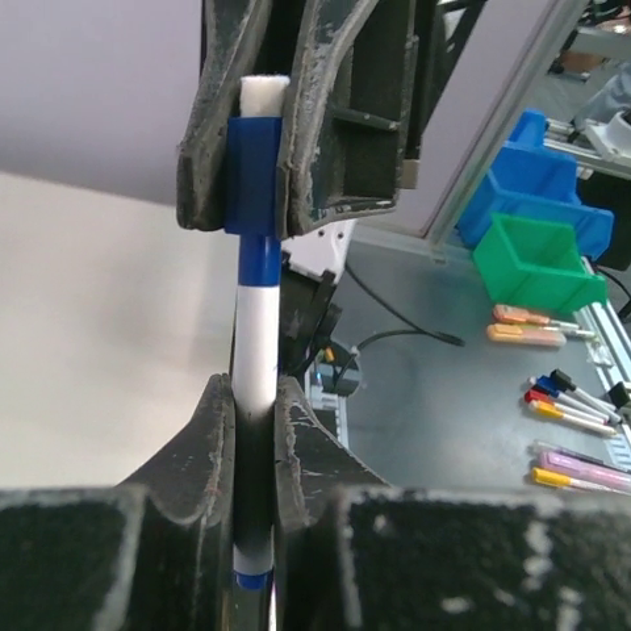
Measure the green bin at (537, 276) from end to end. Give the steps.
Real size ~ 17.7 cm
Edges: (473, 254), (590, 272)
Apparent size = sqrt((590 - 473)**2 + (272 - 254)**2) = 118 px
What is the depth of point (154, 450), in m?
0.550
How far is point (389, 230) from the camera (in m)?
0.885
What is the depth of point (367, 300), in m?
0.764
